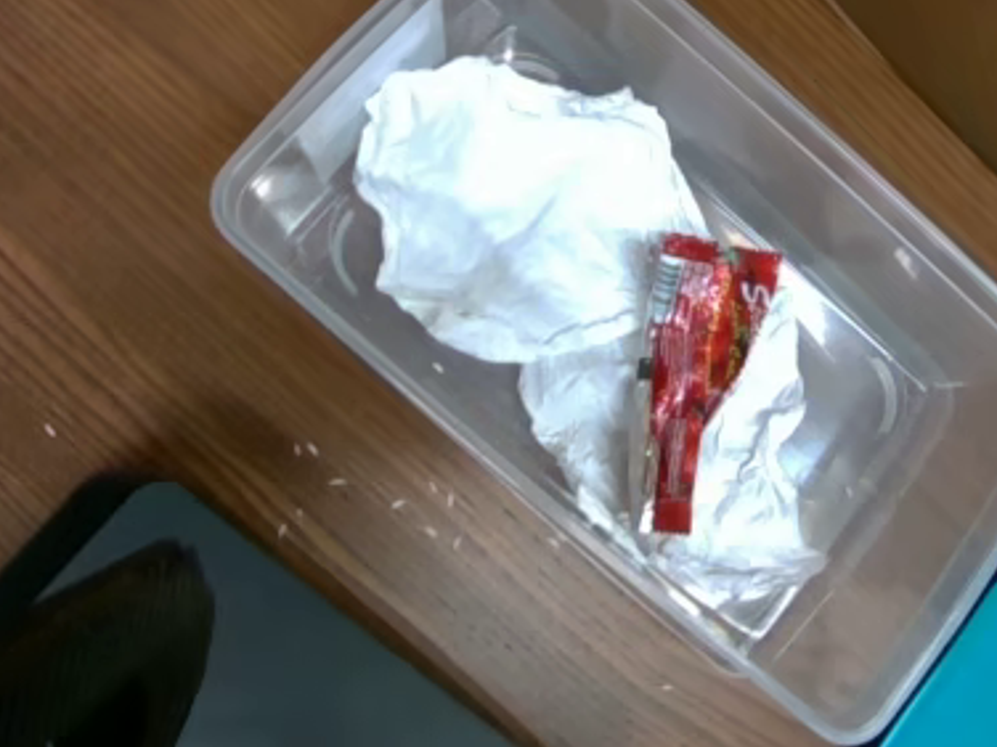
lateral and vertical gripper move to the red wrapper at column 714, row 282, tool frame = right: 4 centimetres, down: 10 centimetres
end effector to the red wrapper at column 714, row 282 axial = 29 centimetres
